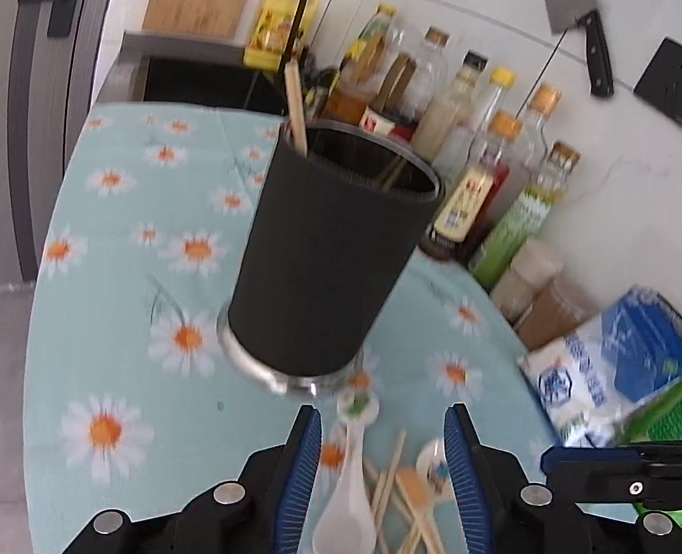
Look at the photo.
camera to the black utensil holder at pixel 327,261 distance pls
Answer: 8.9 in
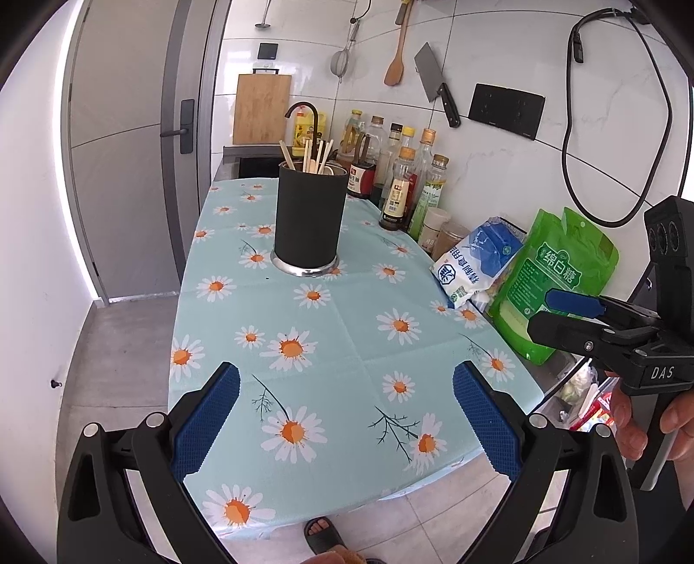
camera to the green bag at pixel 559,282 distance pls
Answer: 12.0 in
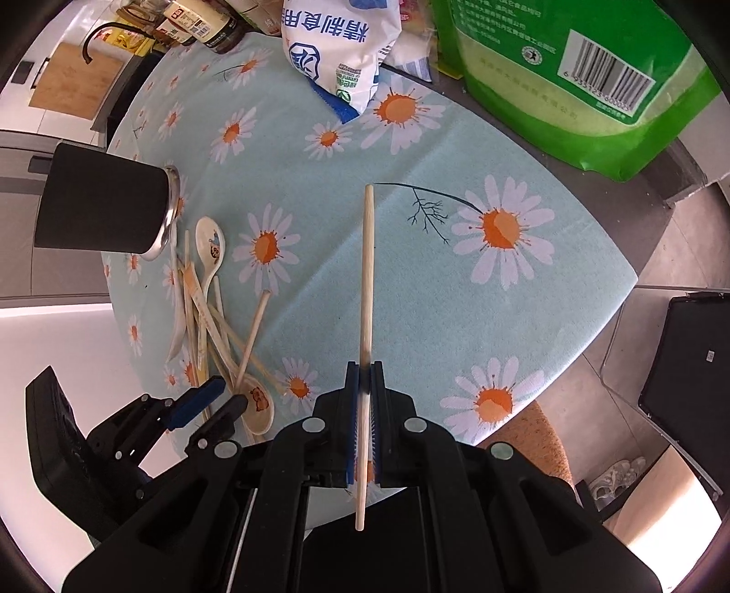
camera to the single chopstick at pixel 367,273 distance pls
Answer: 4.8 in
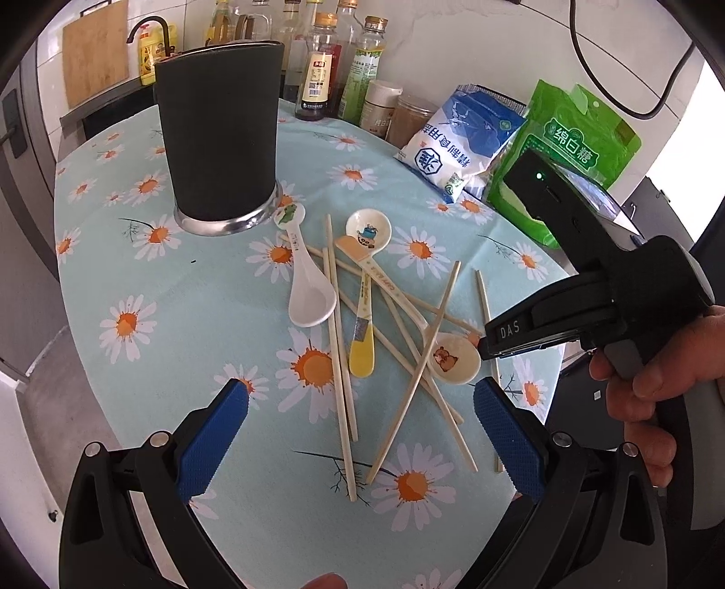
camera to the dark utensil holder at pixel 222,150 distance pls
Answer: 6.7 in
